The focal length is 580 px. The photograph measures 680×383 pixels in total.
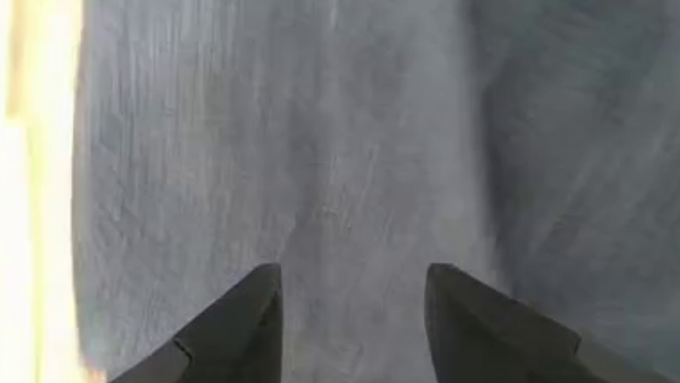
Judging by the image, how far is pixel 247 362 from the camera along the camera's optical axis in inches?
2.68

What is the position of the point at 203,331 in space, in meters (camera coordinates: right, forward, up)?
(-0.018, 0.075, -0.018)

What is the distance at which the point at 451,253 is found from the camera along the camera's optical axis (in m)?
0.230

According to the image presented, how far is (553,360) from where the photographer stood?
7.0 centimetres

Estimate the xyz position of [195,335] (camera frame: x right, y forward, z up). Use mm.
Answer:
(-18, 73, -18)

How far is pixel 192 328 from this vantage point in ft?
0.250

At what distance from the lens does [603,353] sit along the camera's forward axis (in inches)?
2.83

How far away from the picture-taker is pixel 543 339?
0.075 m

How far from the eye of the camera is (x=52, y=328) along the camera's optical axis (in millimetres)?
322

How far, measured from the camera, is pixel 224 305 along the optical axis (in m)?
0.084

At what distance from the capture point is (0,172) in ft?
1.207

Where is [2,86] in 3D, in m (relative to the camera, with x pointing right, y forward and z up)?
(-0.231, 0.385, 0.072)
